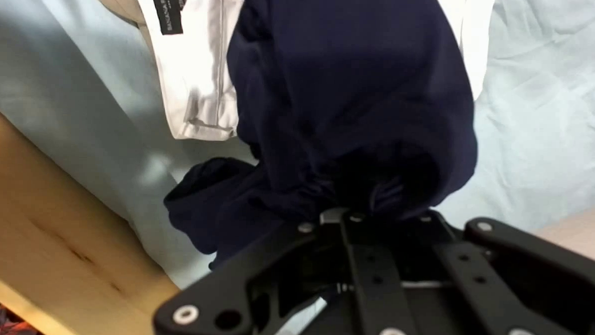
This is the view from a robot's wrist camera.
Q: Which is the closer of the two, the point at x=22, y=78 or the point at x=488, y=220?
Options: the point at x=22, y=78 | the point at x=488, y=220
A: the point at x=488, y=220
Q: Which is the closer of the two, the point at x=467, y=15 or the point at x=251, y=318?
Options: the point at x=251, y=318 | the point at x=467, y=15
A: the point at x=251, y=318
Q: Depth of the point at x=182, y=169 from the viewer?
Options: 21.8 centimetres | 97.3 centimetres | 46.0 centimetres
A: 46.0 centimetres
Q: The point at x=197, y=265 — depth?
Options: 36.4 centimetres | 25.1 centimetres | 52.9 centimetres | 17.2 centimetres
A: 52.9 centimetres
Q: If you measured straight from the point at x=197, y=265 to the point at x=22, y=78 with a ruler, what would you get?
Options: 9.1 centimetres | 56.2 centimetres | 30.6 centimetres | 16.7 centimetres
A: 30.6 centimetres
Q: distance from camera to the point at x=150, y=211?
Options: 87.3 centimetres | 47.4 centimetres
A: 47.4 centimetres
